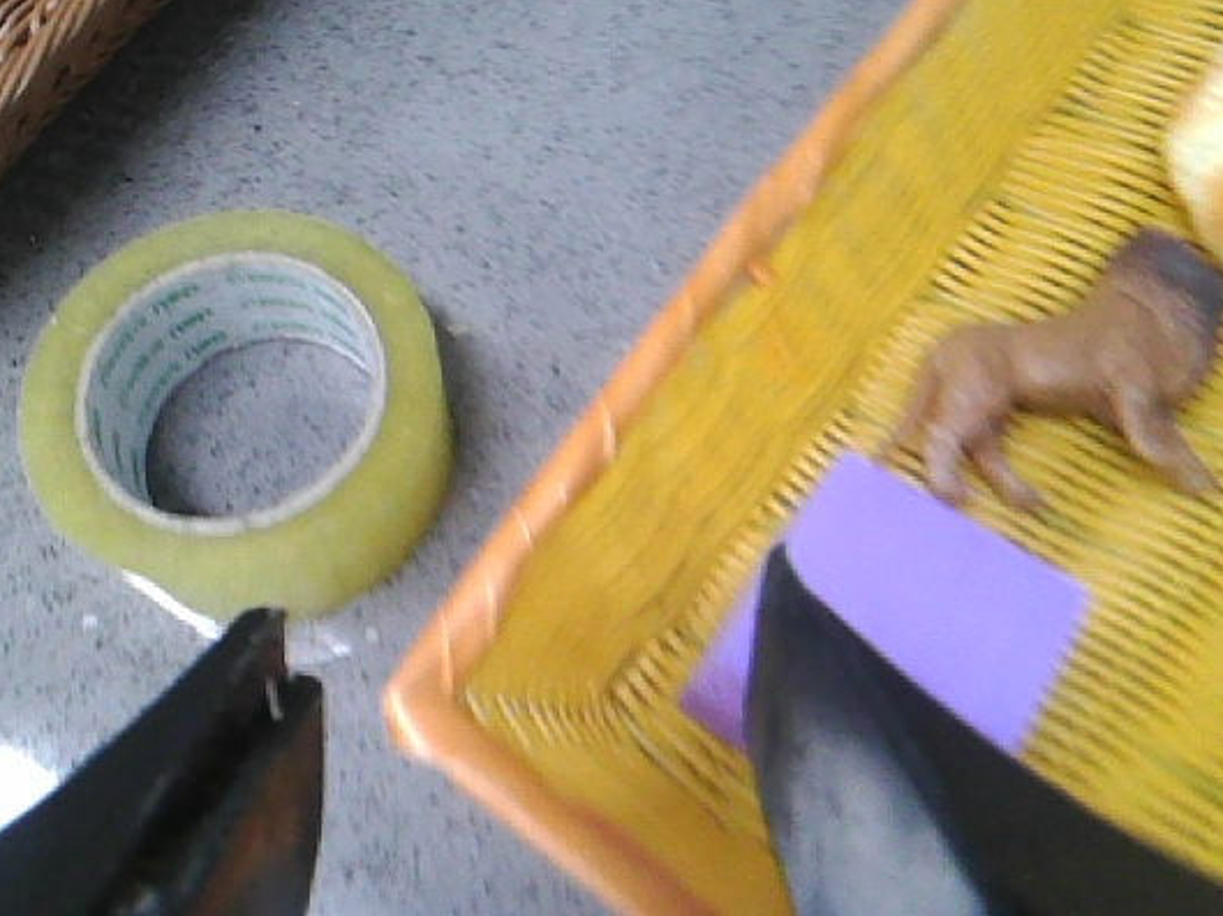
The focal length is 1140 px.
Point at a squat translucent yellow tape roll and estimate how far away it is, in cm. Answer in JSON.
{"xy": [199, 287], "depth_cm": 32.6}
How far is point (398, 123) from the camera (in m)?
0.397
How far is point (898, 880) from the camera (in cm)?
7.6
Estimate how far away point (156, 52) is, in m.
0.412
